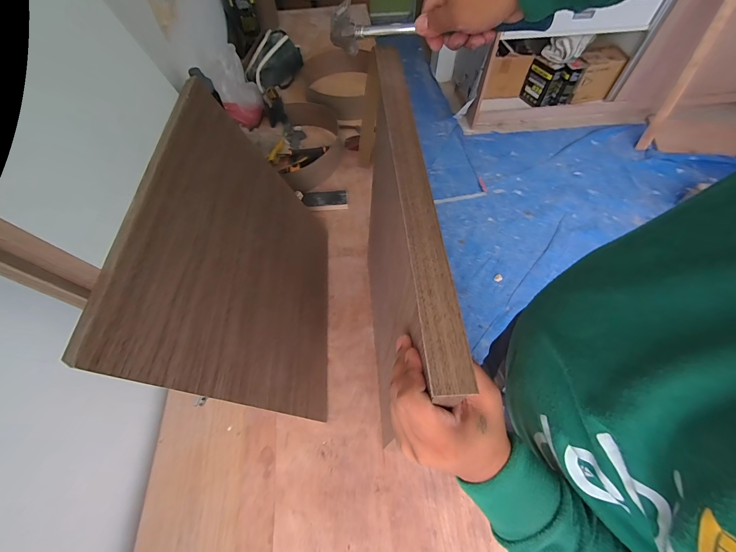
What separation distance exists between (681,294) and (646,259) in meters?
0.041

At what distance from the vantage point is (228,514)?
0.549 metres

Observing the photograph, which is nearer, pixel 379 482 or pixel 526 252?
pixel 379 482

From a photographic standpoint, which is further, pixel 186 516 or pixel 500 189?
pixel 500 189

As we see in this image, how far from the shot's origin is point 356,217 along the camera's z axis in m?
0.888

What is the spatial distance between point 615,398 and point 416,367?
13.0 cm

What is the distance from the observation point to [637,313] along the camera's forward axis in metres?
0.217

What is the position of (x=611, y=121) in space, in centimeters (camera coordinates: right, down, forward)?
(148.8, -94.8, 197.0)

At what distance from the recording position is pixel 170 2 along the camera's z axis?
829 millimetres

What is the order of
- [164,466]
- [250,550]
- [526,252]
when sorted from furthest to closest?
[526,252]
[164,466]
[250,550]

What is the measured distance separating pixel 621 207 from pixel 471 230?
77.7 centimetres

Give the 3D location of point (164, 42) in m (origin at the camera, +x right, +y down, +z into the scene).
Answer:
(-0.509, -0.585, 0.804)

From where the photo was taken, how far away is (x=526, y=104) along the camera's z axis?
199.3 cm

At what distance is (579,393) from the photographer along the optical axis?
0.242 meters

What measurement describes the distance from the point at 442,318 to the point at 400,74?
31.6 centimetres

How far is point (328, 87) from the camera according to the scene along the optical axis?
123.4cm

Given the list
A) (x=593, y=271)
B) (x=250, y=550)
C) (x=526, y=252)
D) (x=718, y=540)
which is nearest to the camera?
(x=718, y=540)

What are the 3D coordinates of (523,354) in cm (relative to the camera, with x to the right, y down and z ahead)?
(15.8, 8.0, 32.7)

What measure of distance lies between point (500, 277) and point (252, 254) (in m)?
1.232

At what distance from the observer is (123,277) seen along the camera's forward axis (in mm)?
324

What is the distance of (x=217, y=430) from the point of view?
2.039 ft

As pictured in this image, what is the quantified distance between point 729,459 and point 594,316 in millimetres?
116

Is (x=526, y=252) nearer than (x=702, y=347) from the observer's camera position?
No
